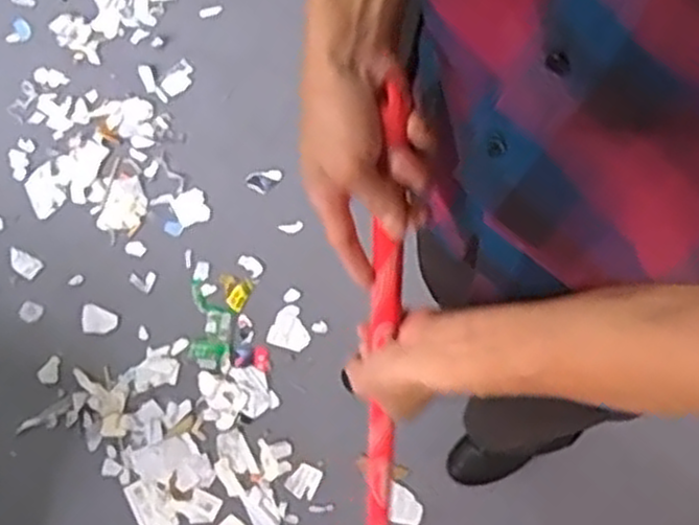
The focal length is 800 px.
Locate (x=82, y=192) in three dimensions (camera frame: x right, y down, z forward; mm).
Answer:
(-506, -131, 1515)

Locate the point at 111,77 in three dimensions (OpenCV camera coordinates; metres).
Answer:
(-0.470, -0.362, 1.594)

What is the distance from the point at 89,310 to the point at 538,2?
1218mm

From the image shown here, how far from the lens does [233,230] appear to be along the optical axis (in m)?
1.496

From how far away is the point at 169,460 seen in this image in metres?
1.349

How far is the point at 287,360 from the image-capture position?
1414mm

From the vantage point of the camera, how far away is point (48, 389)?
1.398 m

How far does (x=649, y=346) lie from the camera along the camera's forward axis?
421mm

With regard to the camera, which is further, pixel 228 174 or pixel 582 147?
pixel 228 174

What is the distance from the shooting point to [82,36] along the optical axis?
162.5cm

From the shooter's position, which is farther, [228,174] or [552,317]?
[228,174]

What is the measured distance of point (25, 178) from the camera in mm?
1540

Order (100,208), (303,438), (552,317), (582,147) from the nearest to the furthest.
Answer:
(582,147)
(552,317)
(303,438)
(100,208)

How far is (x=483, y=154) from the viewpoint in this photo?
43.7cm

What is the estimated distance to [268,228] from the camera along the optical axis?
1.492 metres

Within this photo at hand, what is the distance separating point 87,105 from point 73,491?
0.737m

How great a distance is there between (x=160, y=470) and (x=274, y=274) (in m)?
0.396

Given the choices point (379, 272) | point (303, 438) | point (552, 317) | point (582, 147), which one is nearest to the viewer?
point (582, 147)

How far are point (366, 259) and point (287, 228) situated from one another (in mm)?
942

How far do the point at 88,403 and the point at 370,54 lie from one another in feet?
3.542

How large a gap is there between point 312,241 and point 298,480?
0.427 meters

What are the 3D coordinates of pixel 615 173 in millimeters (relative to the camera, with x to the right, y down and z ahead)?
(121, -40, 371)
